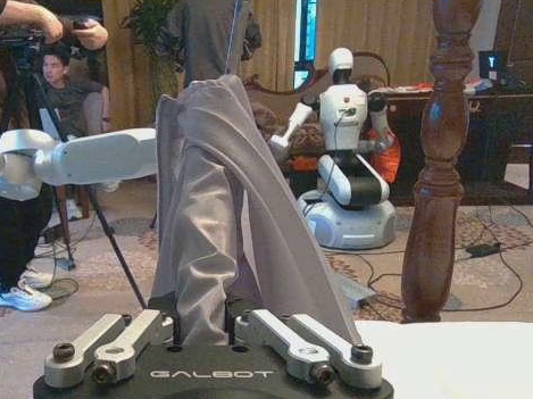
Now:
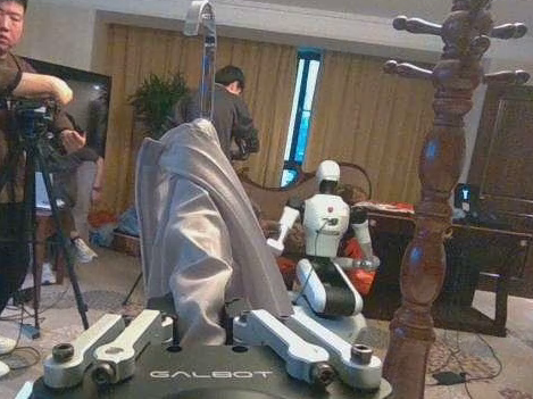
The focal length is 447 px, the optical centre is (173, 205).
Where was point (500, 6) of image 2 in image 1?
out of view
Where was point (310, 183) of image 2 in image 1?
[324, 79]
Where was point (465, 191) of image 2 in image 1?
[491, 58]
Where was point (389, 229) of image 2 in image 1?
[410, 112]
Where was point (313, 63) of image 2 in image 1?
out of view
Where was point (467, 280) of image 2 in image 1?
[497, 149]
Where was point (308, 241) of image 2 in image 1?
[327, 137]
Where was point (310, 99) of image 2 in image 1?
out of view
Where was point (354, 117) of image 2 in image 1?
[364, 1]
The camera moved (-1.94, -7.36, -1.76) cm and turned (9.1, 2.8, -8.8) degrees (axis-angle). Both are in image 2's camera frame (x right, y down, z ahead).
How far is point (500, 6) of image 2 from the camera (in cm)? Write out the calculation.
In image 1: out of view, so can't triangulate
Depth by eye ~ 351.9 cm
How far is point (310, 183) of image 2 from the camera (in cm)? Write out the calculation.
In image 1: (324, 79)
Lens distortion: small
Corrected for the turn = (324, 79) rotated by (-9.1, -2.8, 8.8) degrees = (308, 176)
Disparity in y = 176 - 183 = -7 px, too small to triangulate
Depth by eye ~ 469.1 cm
